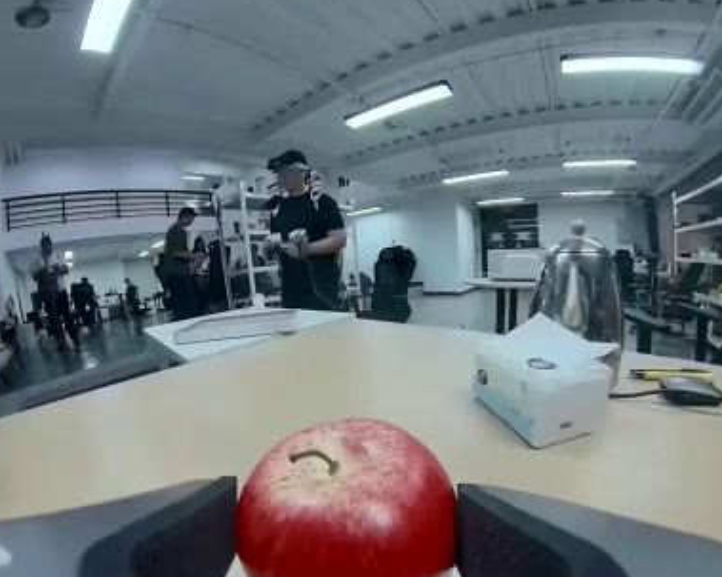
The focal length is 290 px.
Q1. What's the 3D distance the spot at pixel (x=189, y=576) to the spot at pixel (x=233, y=221) in cm?
A1. approximately 385.9 centimeters

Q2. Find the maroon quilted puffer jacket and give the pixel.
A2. not visible

Q3. Work out how far the spot at pixel (x=208, y=117) is from the red apple seen at (x=349, y=524). In cm, please.
A3. approximately 402.4 centimeters

